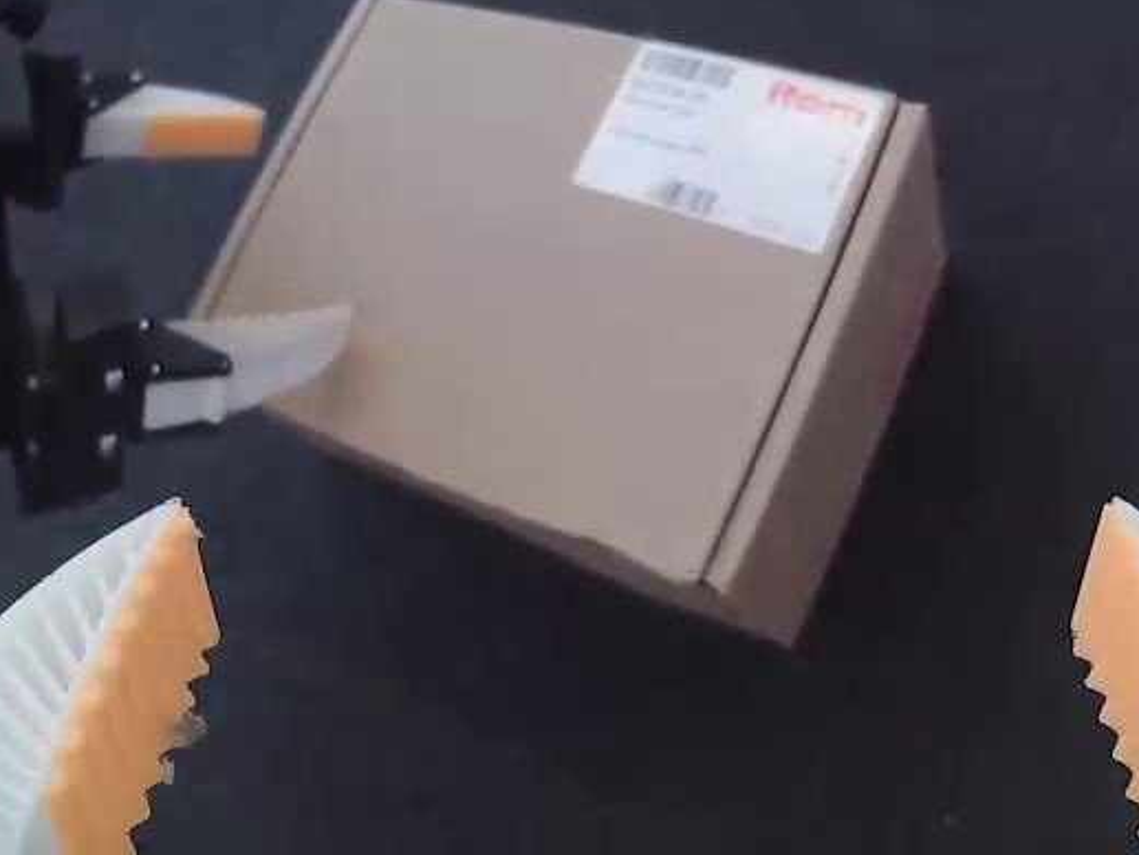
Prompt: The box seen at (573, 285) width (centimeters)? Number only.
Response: 12.9

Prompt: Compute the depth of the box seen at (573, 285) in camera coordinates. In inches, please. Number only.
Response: 11.3

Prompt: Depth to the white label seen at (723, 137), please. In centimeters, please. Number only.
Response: 29.0

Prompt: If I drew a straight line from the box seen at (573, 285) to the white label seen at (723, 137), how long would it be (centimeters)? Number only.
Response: 5.1

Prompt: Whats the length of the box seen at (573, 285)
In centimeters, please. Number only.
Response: 19.3

